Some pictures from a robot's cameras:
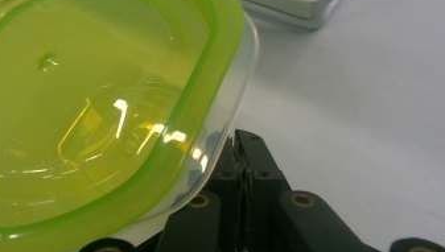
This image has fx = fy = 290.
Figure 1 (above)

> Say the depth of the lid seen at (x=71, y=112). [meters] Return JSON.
{"answer_m": 0.135}
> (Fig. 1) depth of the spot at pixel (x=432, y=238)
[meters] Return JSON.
{"answer_m": 0.101}
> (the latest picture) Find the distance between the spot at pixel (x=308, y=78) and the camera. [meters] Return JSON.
{"answer_m": 0.137}
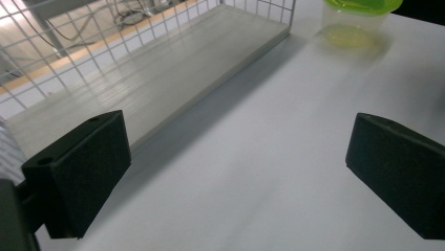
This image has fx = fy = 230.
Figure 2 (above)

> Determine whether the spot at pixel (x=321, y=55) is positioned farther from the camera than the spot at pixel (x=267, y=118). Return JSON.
{"answer": true}
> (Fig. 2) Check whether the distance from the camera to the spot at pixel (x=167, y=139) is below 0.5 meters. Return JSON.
{"answer": true}
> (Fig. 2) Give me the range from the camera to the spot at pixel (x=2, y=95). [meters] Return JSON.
{"answer_m": 0.316}
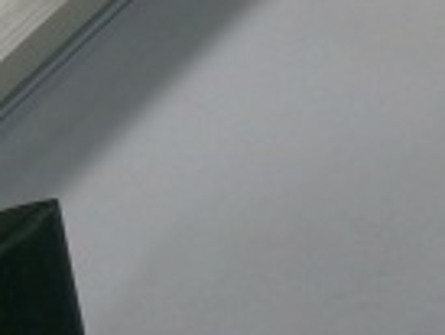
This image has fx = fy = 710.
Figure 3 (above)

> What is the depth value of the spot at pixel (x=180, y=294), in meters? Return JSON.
{"answer_m": 0.171}
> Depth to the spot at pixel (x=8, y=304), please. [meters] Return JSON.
{"answer_m": 0.084}
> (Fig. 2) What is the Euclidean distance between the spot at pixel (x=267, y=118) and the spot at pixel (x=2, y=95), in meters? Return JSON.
{"answer_m": 0.364}
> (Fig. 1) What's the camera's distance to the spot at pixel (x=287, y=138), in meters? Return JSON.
{"answer_m": 0.125}
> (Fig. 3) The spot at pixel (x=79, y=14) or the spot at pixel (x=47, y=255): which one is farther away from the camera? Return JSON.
{"answer": "spot at pixel (x=79, y=14)"}
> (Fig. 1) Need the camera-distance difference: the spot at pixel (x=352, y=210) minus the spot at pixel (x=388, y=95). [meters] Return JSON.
{"answer_m": -0.021}
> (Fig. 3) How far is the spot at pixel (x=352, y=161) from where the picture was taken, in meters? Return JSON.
{"answer_m": 0.176}
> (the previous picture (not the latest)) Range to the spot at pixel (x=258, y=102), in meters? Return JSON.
{"answer_m": 0.287}
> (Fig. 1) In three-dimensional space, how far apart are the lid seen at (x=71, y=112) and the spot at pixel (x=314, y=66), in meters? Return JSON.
{"answer_m": 0.118}
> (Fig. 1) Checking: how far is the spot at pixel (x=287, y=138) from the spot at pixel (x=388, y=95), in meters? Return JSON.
{"answer_m": 0.048}
